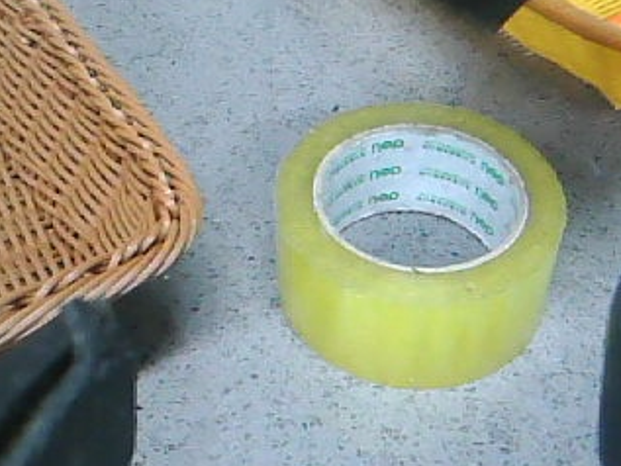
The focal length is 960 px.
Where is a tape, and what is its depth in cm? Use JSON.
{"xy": [402, 326], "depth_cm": 33.2}
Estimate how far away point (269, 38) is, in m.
0.516
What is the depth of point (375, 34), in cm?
52.4
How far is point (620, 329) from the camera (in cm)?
10.6
